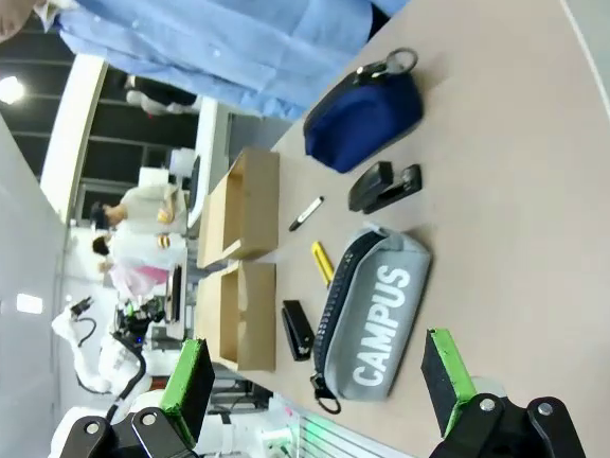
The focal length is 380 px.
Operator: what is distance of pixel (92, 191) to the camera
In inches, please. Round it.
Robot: It's 229in away.
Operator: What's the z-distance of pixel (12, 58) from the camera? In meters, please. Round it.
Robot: 4.61m, roughly.
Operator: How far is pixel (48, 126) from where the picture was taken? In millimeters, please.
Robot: The camera is 5052mm from pixel (48, 126).
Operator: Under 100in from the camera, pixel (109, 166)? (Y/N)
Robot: N.
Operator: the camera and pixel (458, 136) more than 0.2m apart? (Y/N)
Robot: Y.
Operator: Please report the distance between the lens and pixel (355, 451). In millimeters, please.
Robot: Looks like 706mm.
